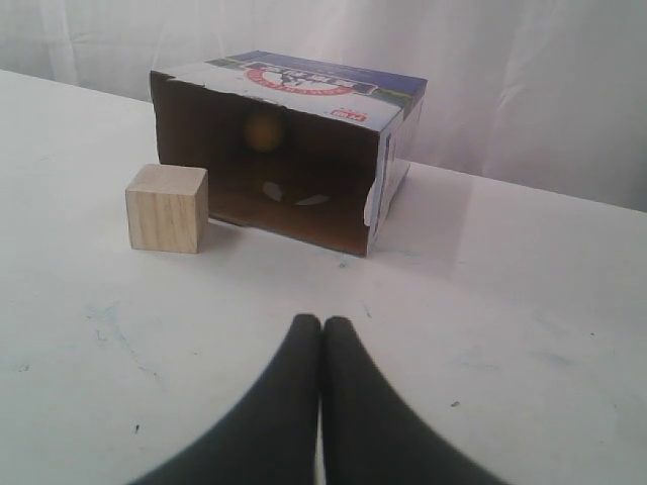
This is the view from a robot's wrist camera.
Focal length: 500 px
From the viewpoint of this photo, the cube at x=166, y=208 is 44.3 centimetres away.
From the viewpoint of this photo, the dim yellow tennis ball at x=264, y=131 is 65.2 centimetres away.
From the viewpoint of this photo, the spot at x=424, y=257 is 50.2 centimetres away.
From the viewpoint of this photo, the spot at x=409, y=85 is 57.6 centimetres away.
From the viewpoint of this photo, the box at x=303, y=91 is 49.2 centimetres away.
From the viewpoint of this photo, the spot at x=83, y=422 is 30.2 centimetres away.
